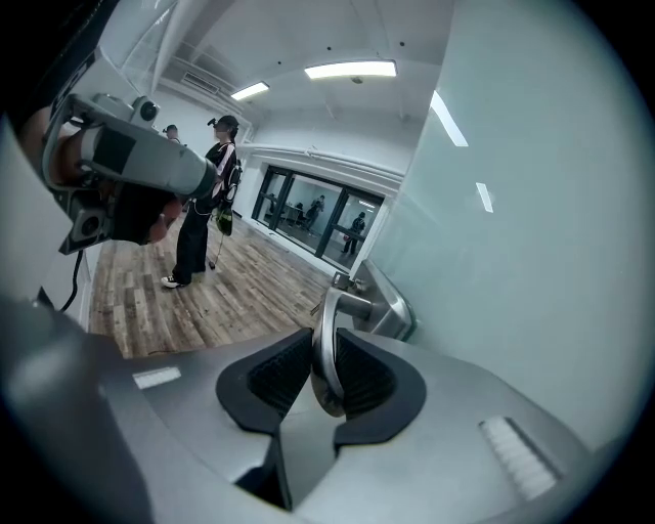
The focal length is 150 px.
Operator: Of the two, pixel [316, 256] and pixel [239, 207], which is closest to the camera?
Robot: Of pixel [316, 256] and pixel [239, 207], the camera is closer to pixel [316, 256].
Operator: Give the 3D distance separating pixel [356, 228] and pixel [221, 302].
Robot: Straight-line distance, pixel [356, 228] to pixel [221, 302]: 2.32 meters.
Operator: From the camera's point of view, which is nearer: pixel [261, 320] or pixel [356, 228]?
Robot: Measured from the camera, the closer of pixel [261, 320] and pixel [356, 228] is pixel [261, 320].
